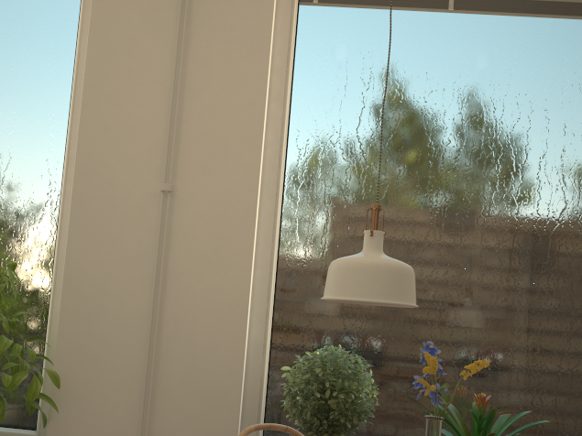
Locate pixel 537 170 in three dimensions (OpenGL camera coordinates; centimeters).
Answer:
(103, 20, -351)

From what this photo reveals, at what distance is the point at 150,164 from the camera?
3.34 m

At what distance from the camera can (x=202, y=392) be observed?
3.22 metres

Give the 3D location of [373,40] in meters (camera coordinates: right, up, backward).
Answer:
(0.35, 0.76, -3.58)

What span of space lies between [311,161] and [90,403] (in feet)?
4.49

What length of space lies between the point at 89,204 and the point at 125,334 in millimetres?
558

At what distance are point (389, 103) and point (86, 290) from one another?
151cm

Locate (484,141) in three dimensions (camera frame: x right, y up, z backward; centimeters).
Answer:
(81, 32, -353)

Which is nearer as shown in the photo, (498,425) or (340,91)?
(498,425)

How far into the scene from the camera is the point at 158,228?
3283 millimetres

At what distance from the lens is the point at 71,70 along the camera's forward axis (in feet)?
11.7

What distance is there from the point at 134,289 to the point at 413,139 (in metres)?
1.34

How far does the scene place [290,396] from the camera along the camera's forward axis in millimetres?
3250

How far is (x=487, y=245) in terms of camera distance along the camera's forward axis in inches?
137

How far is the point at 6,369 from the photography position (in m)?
3.40

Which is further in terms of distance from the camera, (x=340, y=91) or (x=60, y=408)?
(x=340, y=91)

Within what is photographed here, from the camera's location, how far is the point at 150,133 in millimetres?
3354

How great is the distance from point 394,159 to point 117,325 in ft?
4.45

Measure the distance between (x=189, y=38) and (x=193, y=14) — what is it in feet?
0.34

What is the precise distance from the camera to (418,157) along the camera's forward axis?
11.5 ft

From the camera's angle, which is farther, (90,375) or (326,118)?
(326,118)
